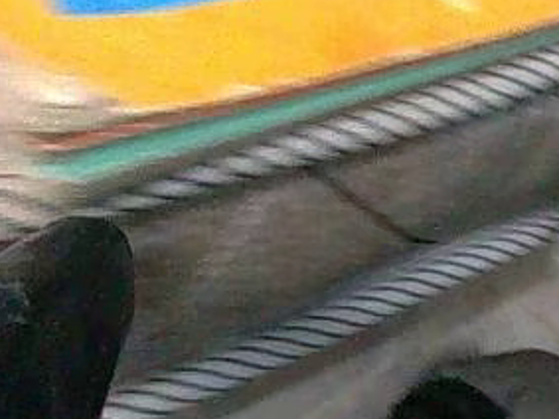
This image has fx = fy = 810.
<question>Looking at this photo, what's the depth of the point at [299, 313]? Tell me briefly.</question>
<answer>Around 7.5 in.</answer>
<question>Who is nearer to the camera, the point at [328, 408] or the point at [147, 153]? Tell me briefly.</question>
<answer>Should be the point at [147, 153].</answer>
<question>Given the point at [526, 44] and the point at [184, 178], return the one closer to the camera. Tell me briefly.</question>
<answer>The closer one is the point at [184, 178].</answer>
